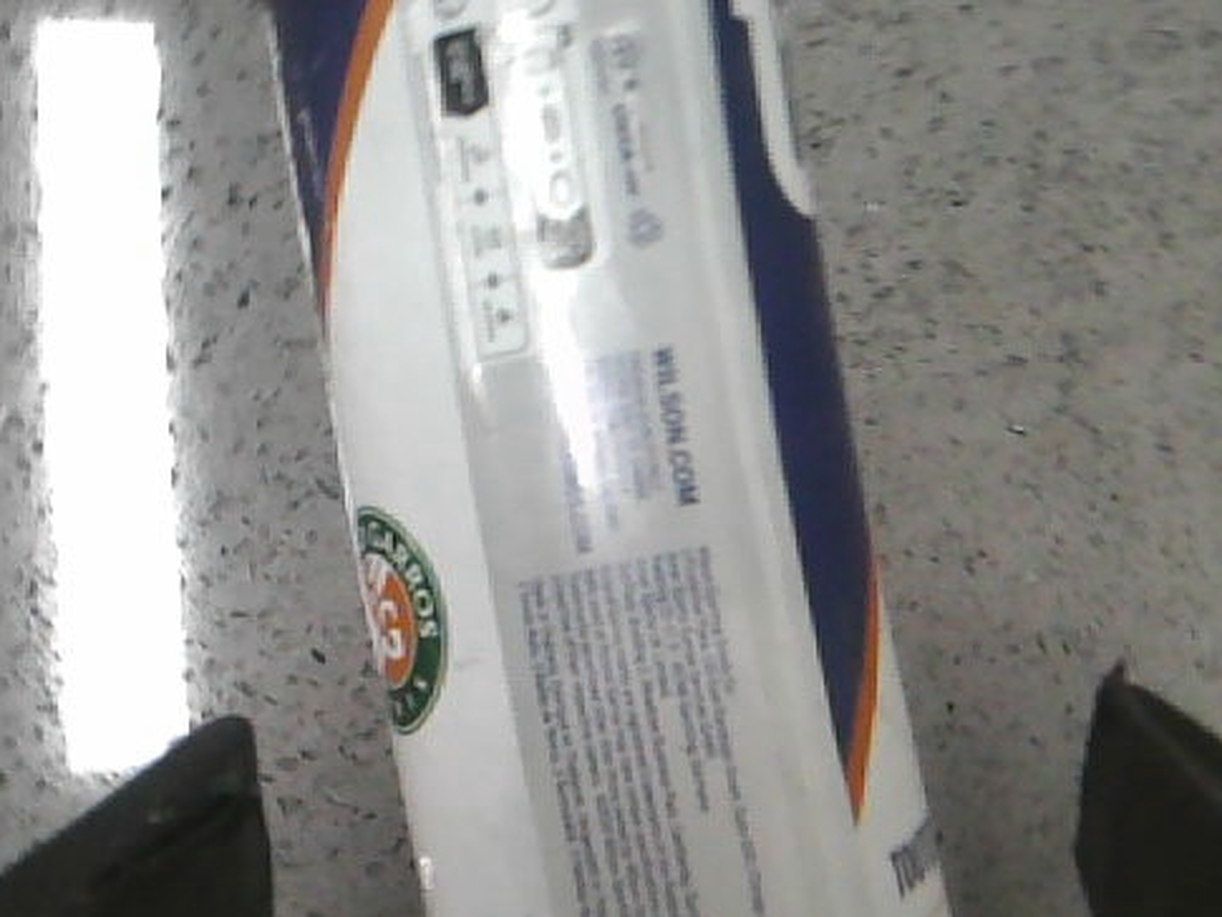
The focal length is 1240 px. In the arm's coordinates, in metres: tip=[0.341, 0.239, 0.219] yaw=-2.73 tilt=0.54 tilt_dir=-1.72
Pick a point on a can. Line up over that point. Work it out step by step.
Can: at (673, 830)
Spot straight below the gripper: (683, 795)
Offset right in the image ≈ -0.005 m
Offset up in the image ≈ -0.001 m
Image right, in the arm's axes = (cos(yaw), sin(yaw)) = (cos(-2.73), sin(-2.73)) = (-0.916, -0.400)
Image up, in the arm's axes = (-sin(yaw), cos(yaw)) = (0.400, -0.916)
Move = offset right · image right + offset up · image up = -0.005 · (-0.916, -0.400) + (-0.001) · (0.400, -0.916) = (0.004, 0.003) m
Target = tip + move = (0.341, 0.239) + (0.004, 0.003) = (0.345, 0.242) m
Distance to move = √(0.004² + 0.003²) = 0.005 m
Lined up to begin with (within 0.02 m)? 0.005 < 0.02, so yes
